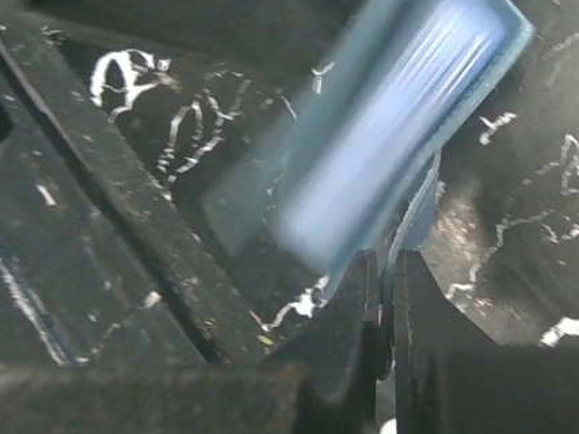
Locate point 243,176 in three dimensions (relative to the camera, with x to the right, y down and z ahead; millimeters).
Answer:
(-19, -17, 260)

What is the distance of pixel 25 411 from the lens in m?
0.036

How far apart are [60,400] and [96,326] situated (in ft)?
0.950

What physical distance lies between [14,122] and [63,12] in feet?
0.672

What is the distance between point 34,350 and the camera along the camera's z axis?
12.83 inches

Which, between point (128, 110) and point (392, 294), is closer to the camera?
point (392, 294)

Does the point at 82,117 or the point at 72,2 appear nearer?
the point at 72,2

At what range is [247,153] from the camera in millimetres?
258

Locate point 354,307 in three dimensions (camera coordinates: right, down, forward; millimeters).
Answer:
(11, 15, 101)

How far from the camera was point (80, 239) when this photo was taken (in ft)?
1.017

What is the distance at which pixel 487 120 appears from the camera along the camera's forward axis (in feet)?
0.688

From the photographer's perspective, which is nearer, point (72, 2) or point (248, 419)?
point (248, 419)

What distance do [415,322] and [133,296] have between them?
9.00 inches

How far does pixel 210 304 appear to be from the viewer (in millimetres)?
279

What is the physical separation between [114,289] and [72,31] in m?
0.186

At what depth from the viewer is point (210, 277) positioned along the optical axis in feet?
0.907

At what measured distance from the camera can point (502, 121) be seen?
8.14 inches

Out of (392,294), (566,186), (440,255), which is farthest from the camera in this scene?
(440,255)

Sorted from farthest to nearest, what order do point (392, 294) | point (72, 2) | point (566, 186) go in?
point (566, 186), point (72, 2), point (392, 294)

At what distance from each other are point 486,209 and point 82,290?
203 mm

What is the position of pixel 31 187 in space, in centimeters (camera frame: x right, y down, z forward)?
(-12.6, -1.5, 32.1)

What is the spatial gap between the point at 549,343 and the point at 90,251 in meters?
0.218

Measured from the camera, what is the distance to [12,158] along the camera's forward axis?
0.324 meters
